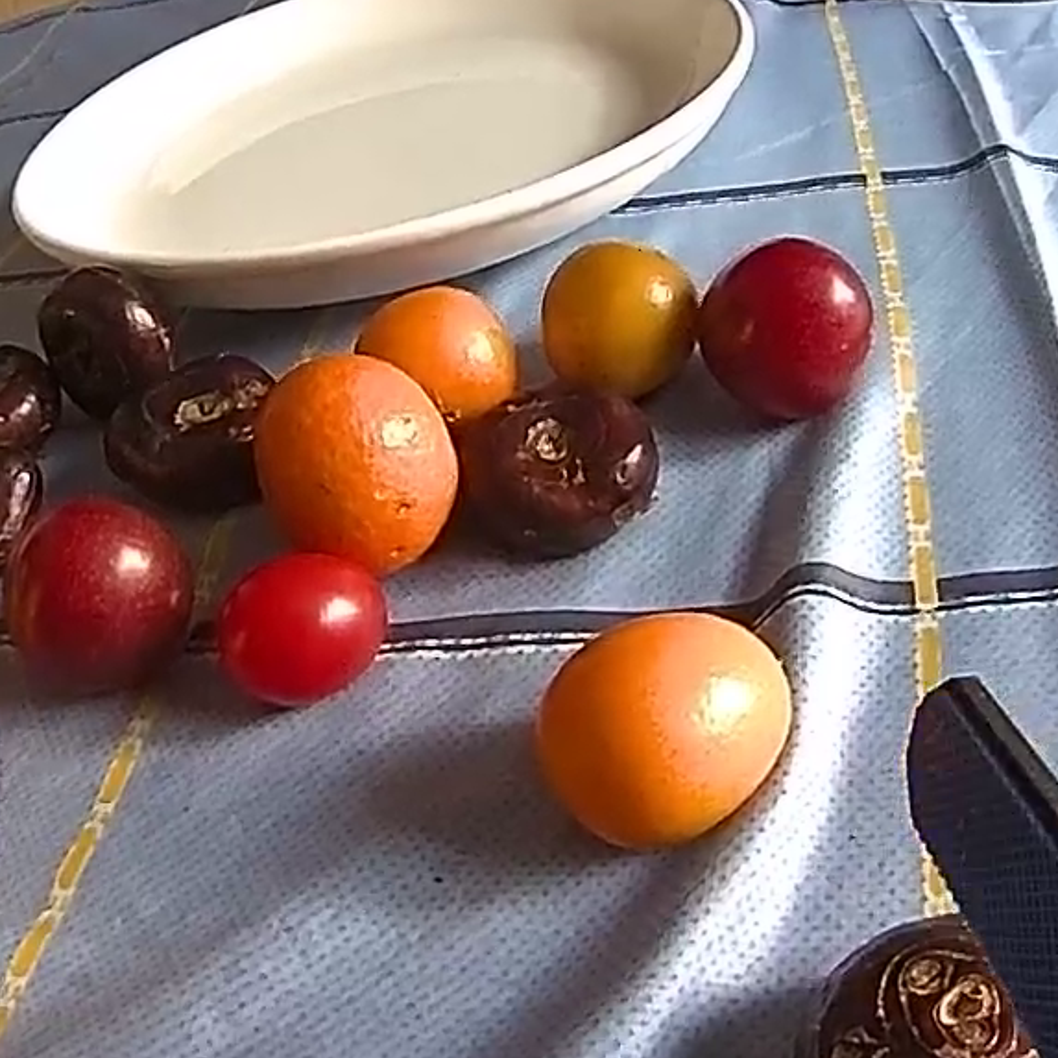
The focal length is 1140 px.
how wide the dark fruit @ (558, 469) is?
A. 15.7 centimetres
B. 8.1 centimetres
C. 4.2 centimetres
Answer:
C.
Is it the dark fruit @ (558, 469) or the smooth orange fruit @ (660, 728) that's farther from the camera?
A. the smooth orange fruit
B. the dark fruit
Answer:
B.
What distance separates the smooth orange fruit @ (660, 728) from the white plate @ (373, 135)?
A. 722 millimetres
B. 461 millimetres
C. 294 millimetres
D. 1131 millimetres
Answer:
C.
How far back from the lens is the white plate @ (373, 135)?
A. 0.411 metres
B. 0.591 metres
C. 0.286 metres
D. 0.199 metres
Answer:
A.
